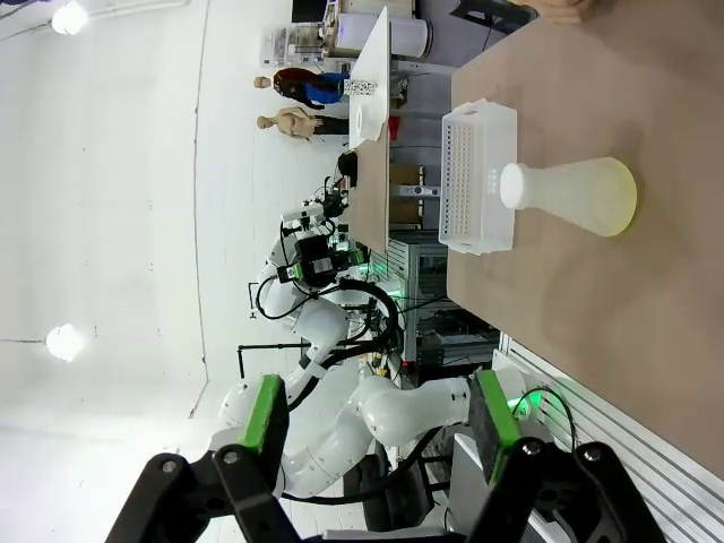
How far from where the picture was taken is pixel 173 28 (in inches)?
164.56

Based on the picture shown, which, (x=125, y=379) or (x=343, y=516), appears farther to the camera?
(x=125, y=379)

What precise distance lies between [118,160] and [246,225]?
190.0 cm

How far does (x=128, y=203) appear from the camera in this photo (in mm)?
4454

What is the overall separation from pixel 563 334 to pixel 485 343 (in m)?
1.721

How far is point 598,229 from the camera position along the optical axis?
48.1 centimetres

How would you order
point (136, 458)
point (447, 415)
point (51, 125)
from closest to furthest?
1. point (447, 415)
2. point (136, 458)
3. point (51, 125)

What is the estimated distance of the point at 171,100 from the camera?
436.1 cm

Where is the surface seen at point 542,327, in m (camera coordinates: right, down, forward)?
(0.303, 0.085, 0.648)

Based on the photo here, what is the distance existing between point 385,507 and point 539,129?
257.9cm

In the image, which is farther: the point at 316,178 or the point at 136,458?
the point at 316,178

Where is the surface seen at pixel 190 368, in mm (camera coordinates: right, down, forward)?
(-2236, 1173, 4891)

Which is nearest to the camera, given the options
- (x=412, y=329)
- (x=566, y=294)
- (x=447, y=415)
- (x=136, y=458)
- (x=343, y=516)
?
(x=566, y=294)

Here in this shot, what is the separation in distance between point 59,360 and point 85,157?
9.067 feet

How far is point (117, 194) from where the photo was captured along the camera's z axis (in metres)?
4.401

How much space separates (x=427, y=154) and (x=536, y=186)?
350.0cm

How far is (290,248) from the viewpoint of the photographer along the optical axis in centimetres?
72.6

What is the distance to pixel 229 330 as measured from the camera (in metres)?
4.930

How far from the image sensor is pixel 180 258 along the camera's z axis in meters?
4.688

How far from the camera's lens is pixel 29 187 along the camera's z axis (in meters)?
4.070

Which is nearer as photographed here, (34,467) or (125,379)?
(34,467)

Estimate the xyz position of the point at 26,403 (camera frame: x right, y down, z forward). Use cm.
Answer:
(-420.6, 157.0, 368.9)

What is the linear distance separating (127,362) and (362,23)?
484.3cm
